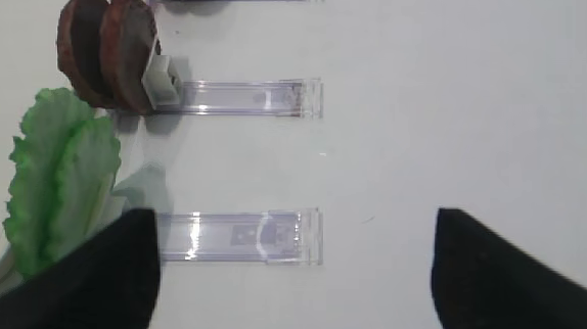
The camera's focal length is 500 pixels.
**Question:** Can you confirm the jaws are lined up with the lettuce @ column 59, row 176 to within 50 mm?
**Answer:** nope

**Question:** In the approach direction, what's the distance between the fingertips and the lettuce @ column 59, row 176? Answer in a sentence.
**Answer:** Counting only the direction the gripper points, the lettuce @ column 59, row 176 is ahead of the jaw tips by 12.7 cm.

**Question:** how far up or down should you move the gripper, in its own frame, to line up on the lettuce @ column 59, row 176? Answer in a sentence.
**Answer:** The gripper's vertical error to the lettuce @ column 59, row 176, expressed in its own frame, is 4.4 cm down.

